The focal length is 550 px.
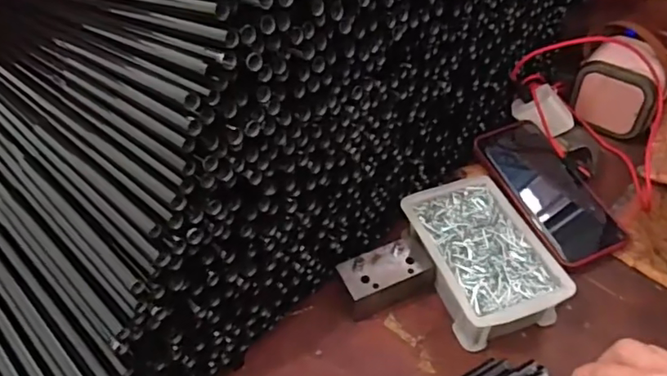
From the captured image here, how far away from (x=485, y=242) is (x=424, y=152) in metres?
0.109

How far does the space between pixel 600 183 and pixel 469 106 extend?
6.81 inches

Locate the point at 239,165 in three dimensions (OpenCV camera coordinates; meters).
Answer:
(-0.066, -0.016, 0.381)

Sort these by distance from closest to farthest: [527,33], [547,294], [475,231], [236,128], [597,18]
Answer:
[236,128], [547,294], [475,231], [527,33], [597,18]

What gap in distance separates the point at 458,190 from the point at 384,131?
0.105 meters

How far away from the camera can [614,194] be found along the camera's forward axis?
23.00 inches

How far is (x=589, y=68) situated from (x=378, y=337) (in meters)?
0.383

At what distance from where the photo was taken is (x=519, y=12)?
0.551 m

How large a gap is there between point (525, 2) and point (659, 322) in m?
0.326

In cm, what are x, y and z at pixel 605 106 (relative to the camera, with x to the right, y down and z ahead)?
(30.3, -9.1, 61.2)

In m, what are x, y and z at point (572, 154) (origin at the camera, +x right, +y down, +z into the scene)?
(0.262, -0.037, 0.602)

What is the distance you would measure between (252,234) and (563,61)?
0.461m

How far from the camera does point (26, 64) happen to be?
1.786ft

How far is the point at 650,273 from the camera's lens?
1.666 feet

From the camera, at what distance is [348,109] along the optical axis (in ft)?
1.410

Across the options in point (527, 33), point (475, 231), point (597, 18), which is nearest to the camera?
point (475, 231)

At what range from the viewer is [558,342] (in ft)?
1.539

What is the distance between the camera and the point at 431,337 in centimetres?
47.7

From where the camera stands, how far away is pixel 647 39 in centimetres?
58.8

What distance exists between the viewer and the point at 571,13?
0.656 metres

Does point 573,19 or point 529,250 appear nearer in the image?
point 529,250

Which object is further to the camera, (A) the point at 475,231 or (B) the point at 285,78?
(A) the point at 475,231

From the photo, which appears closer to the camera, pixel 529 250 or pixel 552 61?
pixel 529 250
